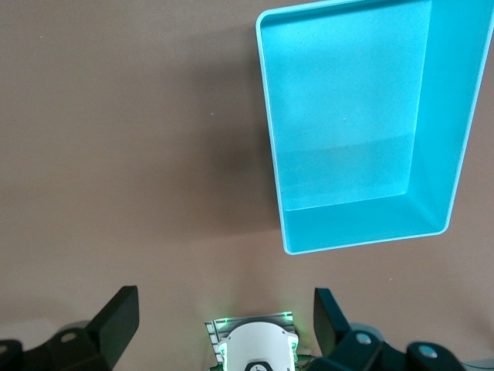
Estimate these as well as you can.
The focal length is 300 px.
Q1. Along the gripper's pointing direction, would the turquoise bin at pixel (371, 81) lie beyond a 500mm advance? Write 1 for yes and 0 for no.
A1. 0

Q2. how much do we shift the wrist sideways to center the fingers on the turquoise bin at pixel (371, 81)
In mm, please. Leave out the unit. Count right as positive.
A2. 188

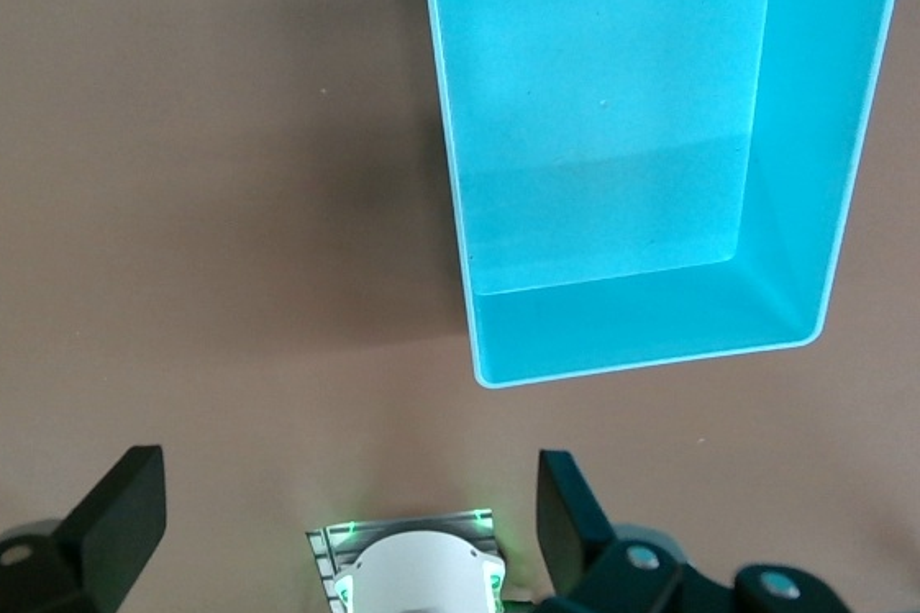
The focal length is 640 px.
Q3. Along the gripper's pointing direction, would the turquoise bin at pixel (663, 12) lie beyond a 500mm advance? Write 1 for yes and 0 for no.
A3. 0

Q4. how much do we shift the wrist sideways to center the fingers on the turquoise bin at pixel (663, 12)
In mm, please. Leave out the unit. Positive means right.
A4. 190

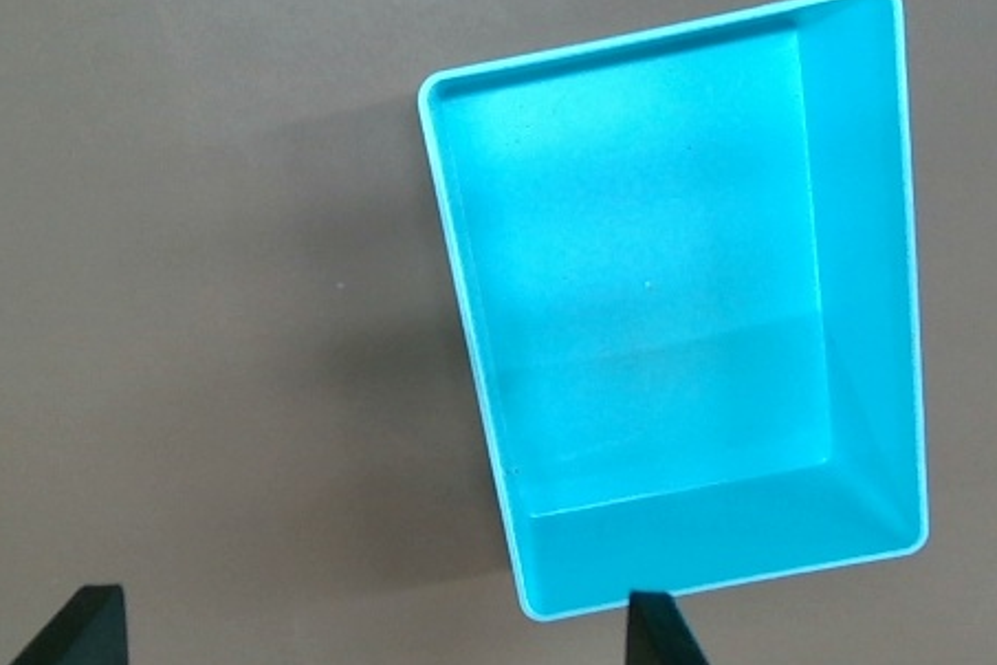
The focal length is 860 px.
Q5. Along the gripper's pointing direction, would the turquoise bin at pixel (678, 221) lie beyond a 220mm advance? Write 1 for yes and 0 for no.
A5. 1

Q6. how much do we shift the wrist sideways to center the fingers on the turquoise bin at pixel (678, 221)
In mm, please. Leave out the unit. Count right as positive.
A6. 165

